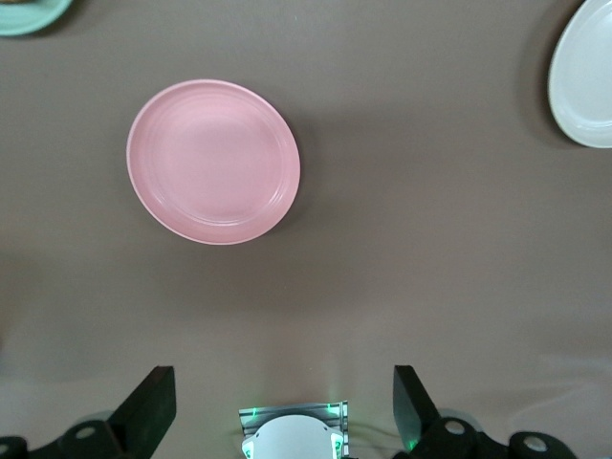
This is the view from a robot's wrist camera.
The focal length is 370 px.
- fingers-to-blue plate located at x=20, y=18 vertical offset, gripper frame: 25.5 centimetres up
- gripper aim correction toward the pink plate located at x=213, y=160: 10.6 centimetres to the left; 12.6 centimetres up
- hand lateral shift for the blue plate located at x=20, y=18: 27.4 centimetres to the left
